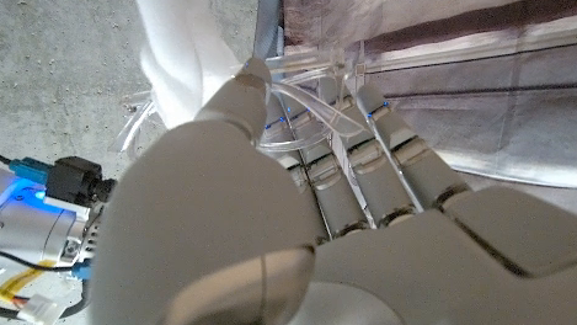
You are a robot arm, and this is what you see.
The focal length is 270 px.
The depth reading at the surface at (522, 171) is 0.371 m.
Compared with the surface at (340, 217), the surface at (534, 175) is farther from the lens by 0.249 m.
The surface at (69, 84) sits 0.619 m from the camera.
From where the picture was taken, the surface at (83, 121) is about 0.646 m away.
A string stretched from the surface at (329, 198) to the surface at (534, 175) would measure 0.408 m.
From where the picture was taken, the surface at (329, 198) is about 0.119 m away.
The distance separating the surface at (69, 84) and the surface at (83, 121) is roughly 0.074 m.
